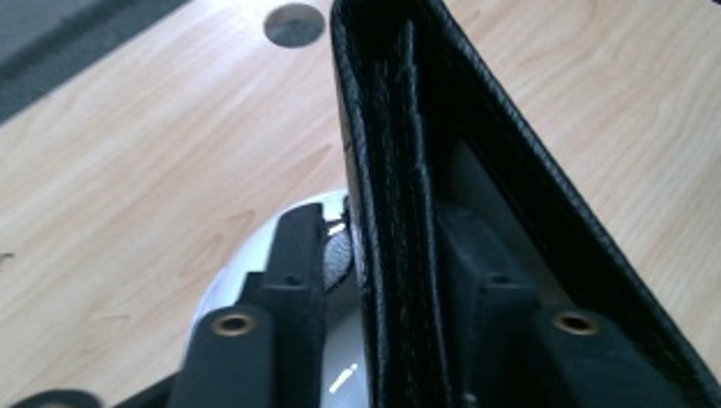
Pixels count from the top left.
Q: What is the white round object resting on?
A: A light wood-grain surface
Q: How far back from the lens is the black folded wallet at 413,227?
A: 8.6 centimetres
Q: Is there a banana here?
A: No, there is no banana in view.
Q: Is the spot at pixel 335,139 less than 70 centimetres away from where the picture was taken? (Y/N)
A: Y
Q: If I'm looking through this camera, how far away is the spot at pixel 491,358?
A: 7.7 centimetres
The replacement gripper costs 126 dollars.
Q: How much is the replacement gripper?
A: The replacement gripper costs 126 dollars.
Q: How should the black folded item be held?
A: Gently, by its closed edge
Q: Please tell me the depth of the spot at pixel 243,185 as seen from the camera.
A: 33.0 centimetres
